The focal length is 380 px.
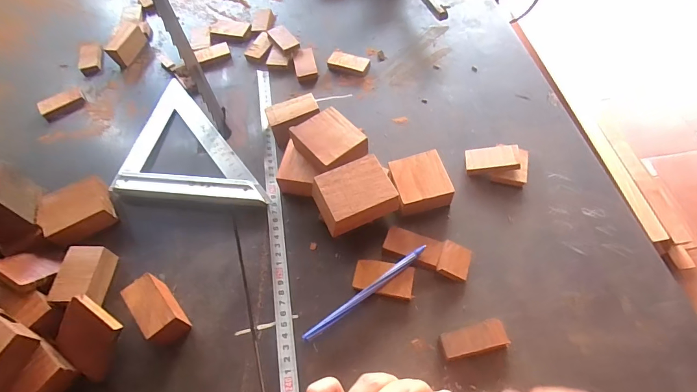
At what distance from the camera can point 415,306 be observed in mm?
351

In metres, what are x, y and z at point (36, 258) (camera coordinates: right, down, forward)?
(-0.309, 0.062, 0.380)

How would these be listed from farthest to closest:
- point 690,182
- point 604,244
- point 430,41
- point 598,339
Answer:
point 690,182 > point 430,41 > point 604,244 > point 598,339

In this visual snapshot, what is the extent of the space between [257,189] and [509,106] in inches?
12.55

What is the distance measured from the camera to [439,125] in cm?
46.2

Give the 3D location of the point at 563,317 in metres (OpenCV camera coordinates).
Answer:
(0.189, 0.107, 0.338)

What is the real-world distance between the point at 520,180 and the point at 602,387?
19.9 centimetres

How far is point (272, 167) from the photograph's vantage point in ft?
1.458

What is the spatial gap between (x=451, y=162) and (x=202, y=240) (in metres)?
0.282

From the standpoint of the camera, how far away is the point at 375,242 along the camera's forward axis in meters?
0.389

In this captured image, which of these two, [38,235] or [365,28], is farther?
[365,28]

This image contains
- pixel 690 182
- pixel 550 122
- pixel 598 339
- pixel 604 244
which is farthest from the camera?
pixel 690 182

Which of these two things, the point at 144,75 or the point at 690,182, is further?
the point at 690,182

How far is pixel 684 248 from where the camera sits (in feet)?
3.846

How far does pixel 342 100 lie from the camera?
19.37 inches

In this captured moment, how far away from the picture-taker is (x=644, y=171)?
1.261 metres

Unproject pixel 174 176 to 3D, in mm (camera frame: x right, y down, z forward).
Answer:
(-198, -22, 435)

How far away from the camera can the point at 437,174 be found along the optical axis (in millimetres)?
393

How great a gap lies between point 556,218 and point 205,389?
36.5 cm

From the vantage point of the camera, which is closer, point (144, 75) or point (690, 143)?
point (144, 75)

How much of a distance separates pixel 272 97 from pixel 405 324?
13.24 inches

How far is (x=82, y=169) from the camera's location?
468mm

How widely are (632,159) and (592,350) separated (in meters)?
1.240
